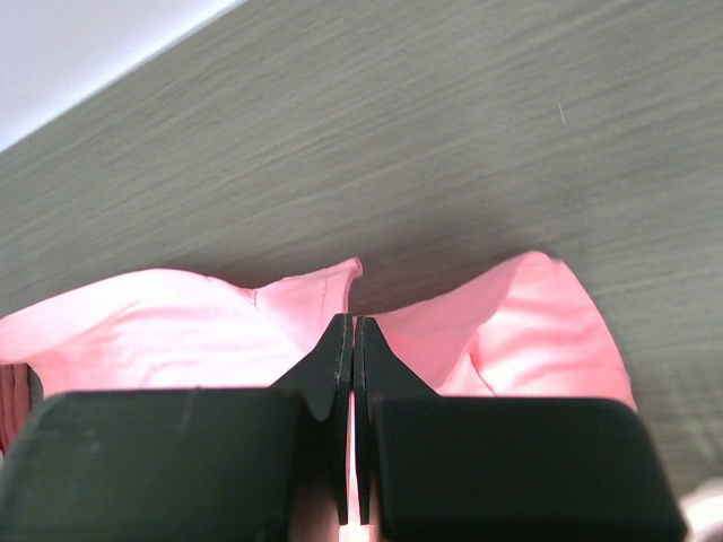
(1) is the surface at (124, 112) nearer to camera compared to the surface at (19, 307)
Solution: Yes.
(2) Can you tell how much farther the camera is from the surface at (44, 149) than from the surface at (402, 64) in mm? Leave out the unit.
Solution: 195
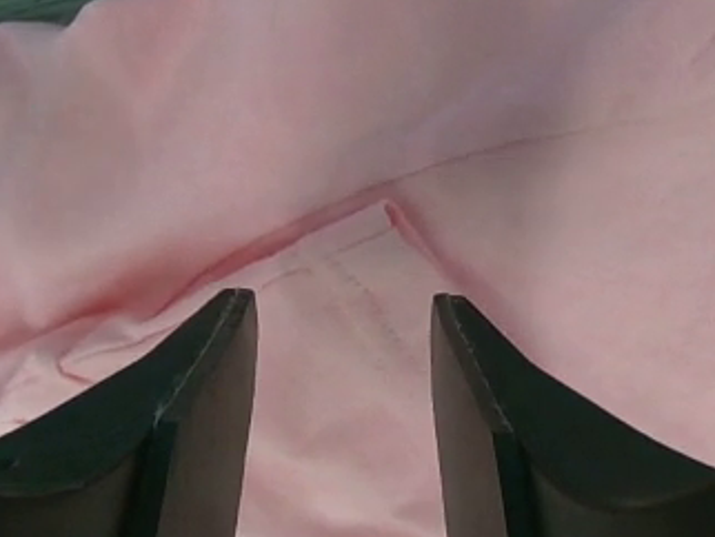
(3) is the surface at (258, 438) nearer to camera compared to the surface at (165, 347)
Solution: No.
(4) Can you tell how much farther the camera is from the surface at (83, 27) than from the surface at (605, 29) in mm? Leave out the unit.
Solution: 33
